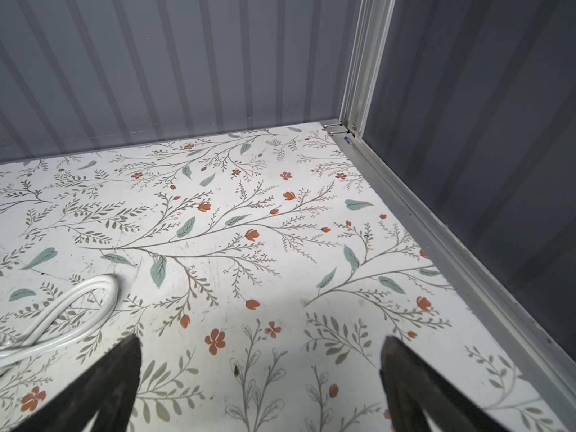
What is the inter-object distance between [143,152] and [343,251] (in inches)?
13.27

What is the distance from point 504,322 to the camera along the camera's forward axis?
228mm

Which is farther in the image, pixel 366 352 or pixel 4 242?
pixel 4 242

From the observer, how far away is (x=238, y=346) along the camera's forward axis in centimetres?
18.5

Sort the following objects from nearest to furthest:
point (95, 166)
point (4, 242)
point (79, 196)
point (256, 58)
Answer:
point (4, 242), point (79, 196), point (95, 166), point (256, 58)

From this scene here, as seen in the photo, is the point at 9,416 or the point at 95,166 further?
the point at 95,166

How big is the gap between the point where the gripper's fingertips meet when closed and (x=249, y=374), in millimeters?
97

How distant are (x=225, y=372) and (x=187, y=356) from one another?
3.2 centimetres

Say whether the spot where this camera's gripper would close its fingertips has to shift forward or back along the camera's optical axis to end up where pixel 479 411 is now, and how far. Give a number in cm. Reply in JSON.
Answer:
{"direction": "back", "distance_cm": 2.8}

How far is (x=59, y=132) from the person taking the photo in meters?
0.370

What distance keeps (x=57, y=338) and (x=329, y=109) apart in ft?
1.639

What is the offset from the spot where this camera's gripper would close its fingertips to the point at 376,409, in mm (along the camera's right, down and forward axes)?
(68, 69, 73)

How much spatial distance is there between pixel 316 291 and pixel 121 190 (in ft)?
0.910

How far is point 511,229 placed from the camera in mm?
270

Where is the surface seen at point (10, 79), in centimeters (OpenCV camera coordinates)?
(-40.7, -18.8, 30.7)

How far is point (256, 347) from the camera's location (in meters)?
0.185

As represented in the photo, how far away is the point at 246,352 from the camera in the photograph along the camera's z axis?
18.2 centimetres

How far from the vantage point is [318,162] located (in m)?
0.361

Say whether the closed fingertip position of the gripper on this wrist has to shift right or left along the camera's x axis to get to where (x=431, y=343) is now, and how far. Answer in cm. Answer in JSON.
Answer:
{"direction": "right", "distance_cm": 11.9}

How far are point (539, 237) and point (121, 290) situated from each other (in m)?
0.384

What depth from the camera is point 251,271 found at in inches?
9.11

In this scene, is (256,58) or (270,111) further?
(270,111)

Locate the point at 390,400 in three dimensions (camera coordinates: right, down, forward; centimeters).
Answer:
(3.6, 6.2, 9.3)

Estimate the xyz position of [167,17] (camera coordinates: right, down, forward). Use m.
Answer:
(-0.172, -0.265, 0.322)

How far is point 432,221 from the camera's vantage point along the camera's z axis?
0.338 meters

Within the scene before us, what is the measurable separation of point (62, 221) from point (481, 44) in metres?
0.494

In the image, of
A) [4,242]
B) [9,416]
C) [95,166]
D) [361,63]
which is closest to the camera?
[9,416]
